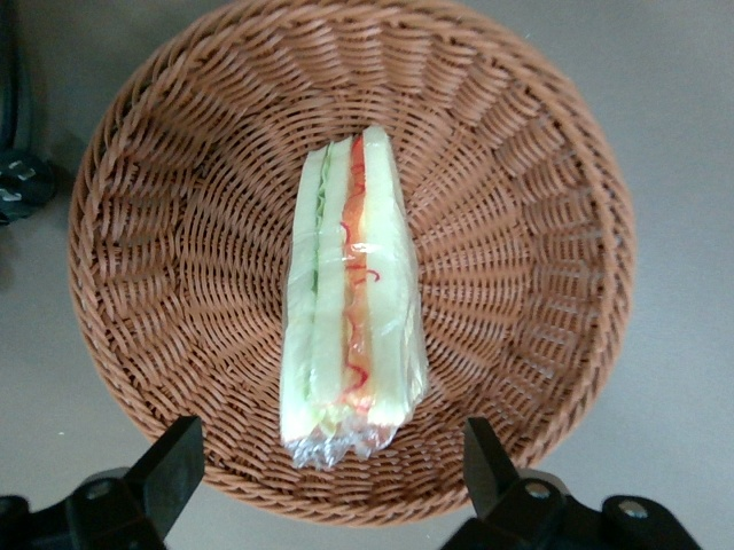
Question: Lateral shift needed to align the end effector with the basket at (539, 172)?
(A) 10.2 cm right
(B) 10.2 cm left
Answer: A

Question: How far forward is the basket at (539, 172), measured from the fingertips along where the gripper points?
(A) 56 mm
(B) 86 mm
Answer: B

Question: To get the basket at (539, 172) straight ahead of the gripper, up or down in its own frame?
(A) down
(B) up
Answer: B

